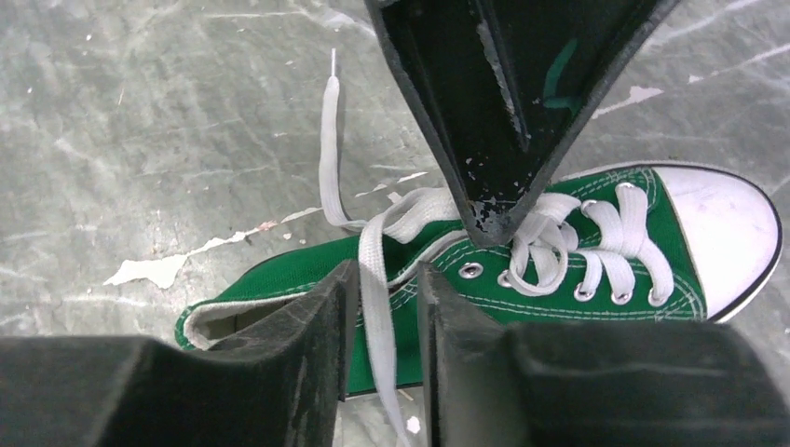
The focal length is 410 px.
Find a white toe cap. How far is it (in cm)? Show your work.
Location: (725, 211)
Edges: (706, 168), (753, 295)
Size in pixels = √((753 - 706)² + (295 - 168)²) = 135 px
Real size ≈ 6.0 cm
Distance = focal length × real size / size in pixels = 410 × 6.0 / 135 = 18.2 cm
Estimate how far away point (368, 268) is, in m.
0.141
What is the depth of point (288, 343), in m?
0.076
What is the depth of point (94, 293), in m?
0.199
